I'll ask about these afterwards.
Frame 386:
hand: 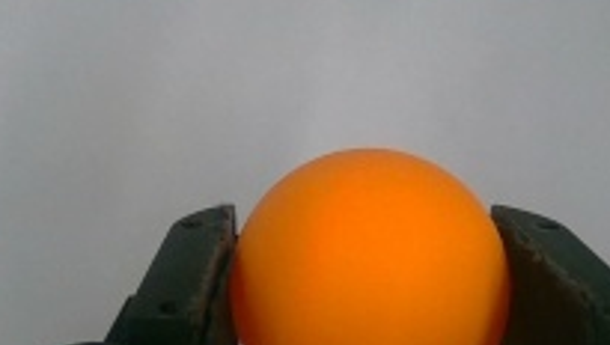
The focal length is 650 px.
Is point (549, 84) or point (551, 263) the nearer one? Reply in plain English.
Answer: Point (551, 263), it seems.
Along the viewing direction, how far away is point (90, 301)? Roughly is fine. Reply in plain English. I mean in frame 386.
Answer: Around 9 in.
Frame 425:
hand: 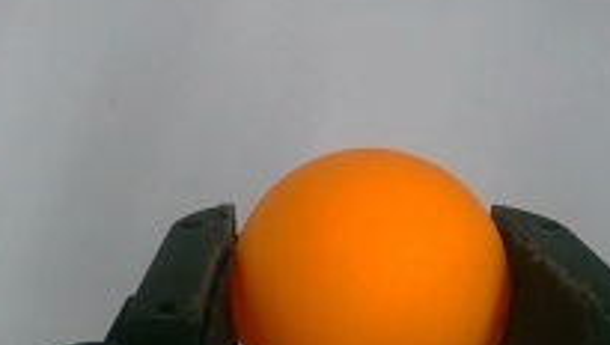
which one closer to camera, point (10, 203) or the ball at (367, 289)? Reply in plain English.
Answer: The ball at (367, 289) is nearer the lens.
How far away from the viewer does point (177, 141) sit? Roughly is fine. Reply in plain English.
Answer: The camera is 11 in from point (177, 141).
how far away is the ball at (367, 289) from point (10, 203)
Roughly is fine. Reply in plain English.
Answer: About 10 in apart.
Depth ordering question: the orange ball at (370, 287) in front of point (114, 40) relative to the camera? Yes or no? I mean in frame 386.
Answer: Yes.
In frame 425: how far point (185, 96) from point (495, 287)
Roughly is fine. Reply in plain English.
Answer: My estimate is 9 in.
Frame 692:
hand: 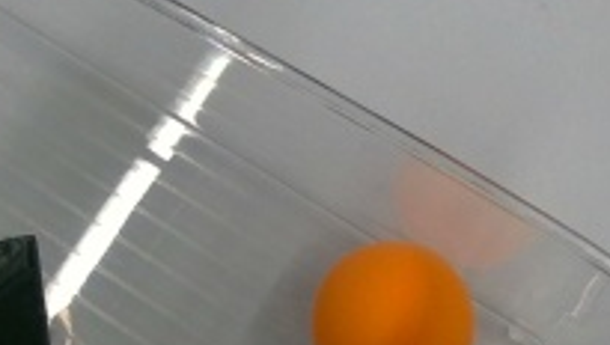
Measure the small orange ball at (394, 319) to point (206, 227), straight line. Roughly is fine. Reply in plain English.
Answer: Just about 3 in.
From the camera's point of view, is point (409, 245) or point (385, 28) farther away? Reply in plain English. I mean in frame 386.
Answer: Probably point (385, 28).
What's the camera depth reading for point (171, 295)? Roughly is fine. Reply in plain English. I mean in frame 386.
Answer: That's 3 in.
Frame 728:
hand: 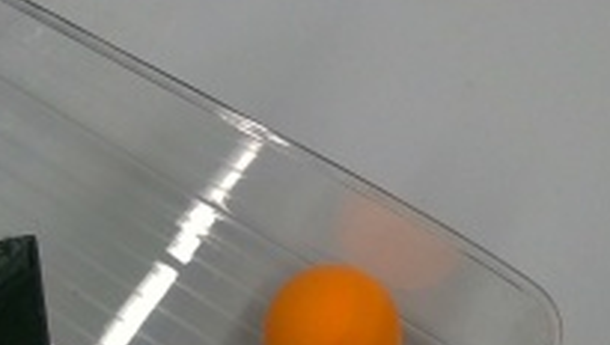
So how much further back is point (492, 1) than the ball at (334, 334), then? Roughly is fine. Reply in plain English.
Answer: The gap is 4 in.
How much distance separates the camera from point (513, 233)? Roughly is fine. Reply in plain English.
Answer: Roughly 9 in.
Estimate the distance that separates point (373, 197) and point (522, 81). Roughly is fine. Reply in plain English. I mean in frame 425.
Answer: 9 in
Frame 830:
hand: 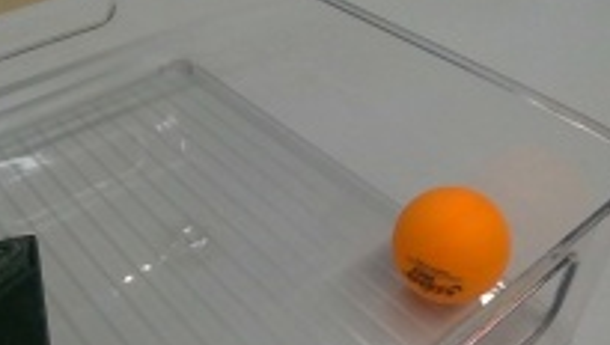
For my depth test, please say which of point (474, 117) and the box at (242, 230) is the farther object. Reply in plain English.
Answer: My answer is the box at (242, 230).
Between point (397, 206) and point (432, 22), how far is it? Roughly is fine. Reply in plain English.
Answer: 7 in or so.
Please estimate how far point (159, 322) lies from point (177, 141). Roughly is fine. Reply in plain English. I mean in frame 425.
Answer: Somewhere around 9 in.
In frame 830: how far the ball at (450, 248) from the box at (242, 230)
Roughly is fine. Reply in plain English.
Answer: ~4 in
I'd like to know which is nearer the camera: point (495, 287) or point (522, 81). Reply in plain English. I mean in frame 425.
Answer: The nearer one is point (495, 287).
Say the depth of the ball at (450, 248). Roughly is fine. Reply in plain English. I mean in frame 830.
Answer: 8 in.
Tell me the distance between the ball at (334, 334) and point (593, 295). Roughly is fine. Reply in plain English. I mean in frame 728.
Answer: I'd say 4 in.
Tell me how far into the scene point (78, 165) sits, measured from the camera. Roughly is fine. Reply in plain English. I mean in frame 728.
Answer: Point (78, 165) sits about 10 in away.
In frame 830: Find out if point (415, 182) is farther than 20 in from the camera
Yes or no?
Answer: No.
